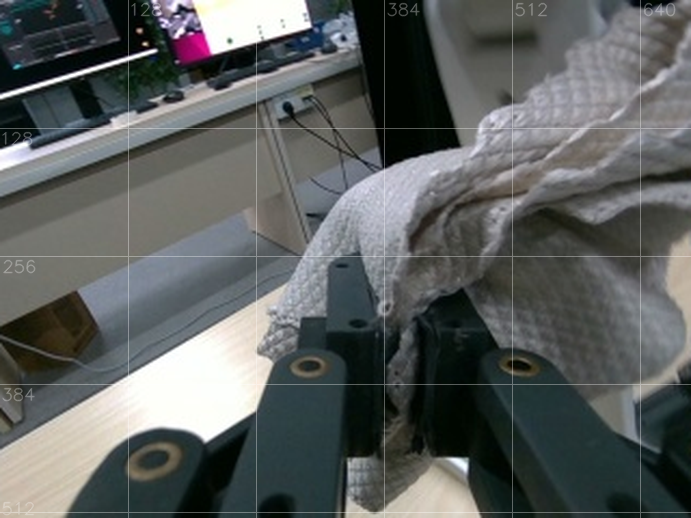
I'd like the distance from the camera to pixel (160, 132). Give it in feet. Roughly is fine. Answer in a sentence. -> The depth at pixel (160, 132) is 5 ft.
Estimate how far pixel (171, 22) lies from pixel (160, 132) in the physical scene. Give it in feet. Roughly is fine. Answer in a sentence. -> From pixel (160, 132) to pixel (171, 22) it is 2 ft.
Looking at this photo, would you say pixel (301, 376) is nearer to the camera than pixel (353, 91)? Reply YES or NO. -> YES.
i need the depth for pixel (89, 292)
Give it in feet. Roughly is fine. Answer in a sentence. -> Along the camera's viewing axis, pixel (89, 292) is 7 ft out.
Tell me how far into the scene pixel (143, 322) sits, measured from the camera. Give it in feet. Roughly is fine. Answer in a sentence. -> Pixel (143, 322) is at a depth of 6 ft.
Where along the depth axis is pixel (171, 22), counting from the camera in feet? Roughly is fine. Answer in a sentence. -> Seen from the camera, pixel (171, 22) lies at a depth of 6 ft.
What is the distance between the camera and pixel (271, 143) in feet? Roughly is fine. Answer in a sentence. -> From where the picture was taken, pixel (271, 143) is about 6 ft away.
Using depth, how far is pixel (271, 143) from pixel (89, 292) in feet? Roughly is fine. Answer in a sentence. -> Going straight from pixel (271, 143) to pixel (89, 292) covers 4 ft.
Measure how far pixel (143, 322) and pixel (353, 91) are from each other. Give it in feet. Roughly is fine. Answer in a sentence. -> distance from pixel (143, 322) to pixel (353, 91) is roughly 4 ft
